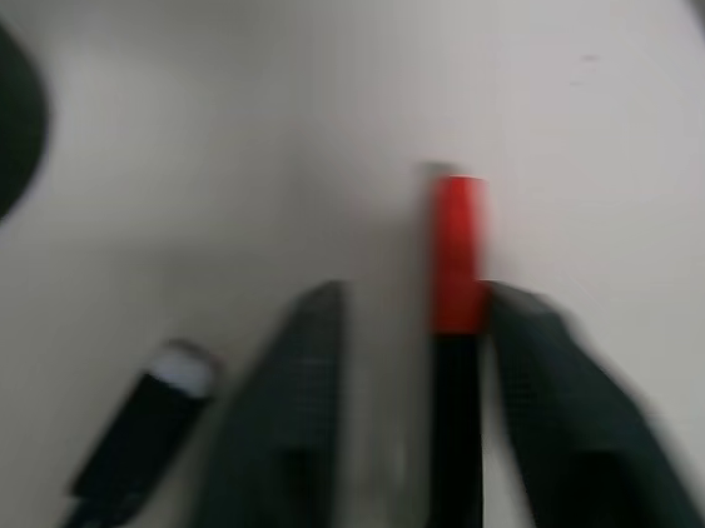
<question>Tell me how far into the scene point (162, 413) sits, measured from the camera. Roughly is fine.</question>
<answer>Point (162, 413) sits about 86 mm away.</answer>
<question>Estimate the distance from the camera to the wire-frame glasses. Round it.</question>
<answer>I don't see the wire-frame glasses anywhere in the frame.</answer>
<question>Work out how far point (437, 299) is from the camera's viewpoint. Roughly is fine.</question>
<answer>Depth: 97 mm.</answer>
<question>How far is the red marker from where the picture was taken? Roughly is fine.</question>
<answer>Approximately 96 mm.</answer>
